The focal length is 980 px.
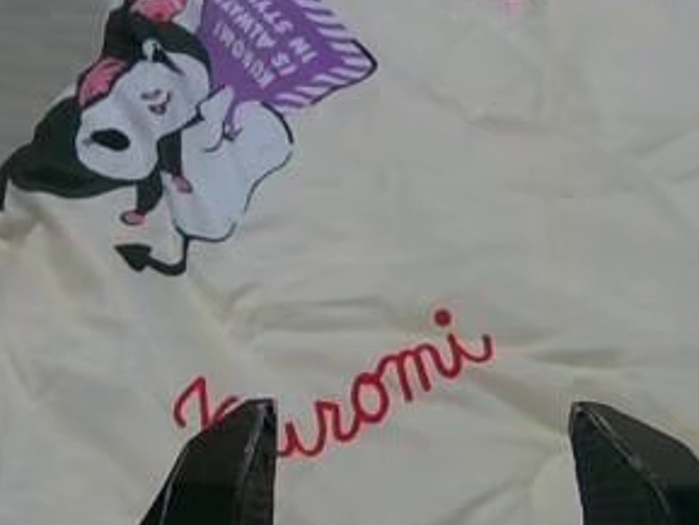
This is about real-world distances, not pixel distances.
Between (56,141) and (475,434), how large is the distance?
261mm

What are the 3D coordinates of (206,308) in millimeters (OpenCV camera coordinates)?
(-62, 21, 433)

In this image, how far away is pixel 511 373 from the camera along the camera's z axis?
0.404 metres

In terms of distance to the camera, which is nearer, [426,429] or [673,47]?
[426,429]

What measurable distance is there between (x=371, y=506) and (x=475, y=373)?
70 mm

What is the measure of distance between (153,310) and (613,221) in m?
0.205

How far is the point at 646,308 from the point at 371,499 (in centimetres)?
14.2

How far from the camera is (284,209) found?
0.458m

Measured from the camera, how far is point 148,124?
1.627ft

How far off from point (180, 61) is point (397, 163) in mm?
134

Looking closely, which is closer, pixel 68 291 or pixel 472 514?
pixel 472 514

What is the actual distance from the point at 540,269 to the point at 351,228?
0.277ft

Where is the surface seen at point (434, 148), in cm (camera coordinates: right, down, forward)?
(3.9, -5.2, 47.0)

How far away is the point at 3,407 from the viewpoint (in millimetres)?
412

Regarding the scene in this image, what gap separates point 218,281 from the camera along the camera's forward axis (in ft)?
1.441

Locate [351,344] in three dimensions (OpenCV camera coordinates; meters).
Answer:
(0.001, 0.035, 0.416)

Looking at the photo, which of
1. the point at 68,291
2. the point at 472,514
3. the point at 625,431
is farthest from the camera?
the point at 68,291

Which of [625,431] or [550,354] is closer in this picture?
[625,431]

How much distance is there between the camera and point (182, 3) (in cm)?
54.3

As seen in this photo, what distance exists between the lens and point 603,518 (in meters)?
0.107

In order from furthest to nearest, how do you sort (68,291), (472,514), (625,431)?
1. (68,291)
2. (472,514)
3. (625,431)

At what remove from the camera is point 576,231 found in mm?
442

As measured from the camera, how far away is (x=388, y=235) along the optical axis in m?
0.446
